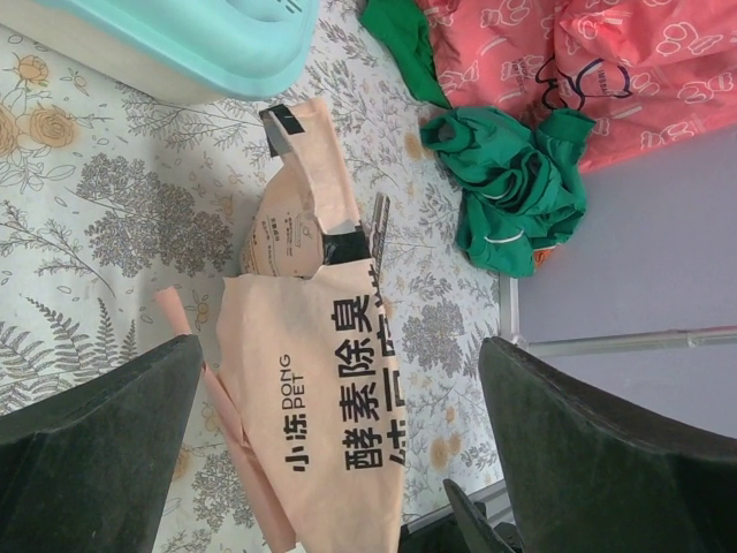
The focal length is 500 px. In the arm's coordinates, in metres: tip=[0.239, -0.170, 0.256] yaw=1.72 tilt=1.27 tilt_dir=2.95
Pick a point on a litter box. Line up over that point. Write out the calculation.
Litter box: pixel (194, 51)
Spot straight below the gripper: (54, 375)
Error right in the picture ≈ 0.022 m
Error up in the picture ≈ 0.198 m
Picture right, in the arm's axes = (cos(yaw), sin(yaw)) = (cos(1.72), sin(1.72)) = (-0.149, 0.989)
Picture up, in the arm's axes = (-sin(yaw), cos(yaw)) = (-0.989, -0.149)
Move = error right * picture right + error up * picture up = 0.022 * (-0.149, 0.989) + 0.198 * (-0.989, -0.149) = (-0.199, -0.008) m
Target = tip + move = (0.239, -0.170) + (-0.199, -0.008) = (0.040, -0.178) m
Length of the move = sqrt((-0.199)^2 + (-0.008)^2) = 0.199 m
Lined up to begin with (within 0.02 m)? 0.199 >= 0.02, so no
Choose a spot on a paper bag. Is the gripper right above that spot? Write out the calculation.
Paper bag: pixel (306, 396)
Spot straight below the gripper: (54, 375)
Error right in the picture ≈ 0.099 m
Error up in the picture ≈ -0.013 m
Picture right, in the arm's axes = (cos(yaw), sin(yaw)) = (cos(1.72), sin(1.72)) = (-0.149, 0.989)
Picture up, in the arm's axes = (-sin(yaw), cos(yaw)) = (-0.989, -0.149)
Move = error right * picture right + error up * picture up = 0.099 * (-0.149, 0.989) + (-0.013) * (-0.989, -0.149) = (-0.002, 0.100) m
Target = tip + move = (0.239, -0.170) + (-0.002, 0.100) = (0.237, -0.070) m
Length of the move = sqrt((-0.002)^2 + 0.100^2) = 0.100 m
Lined up (within 0.02 m)? 0.100 >= 0.02, so no
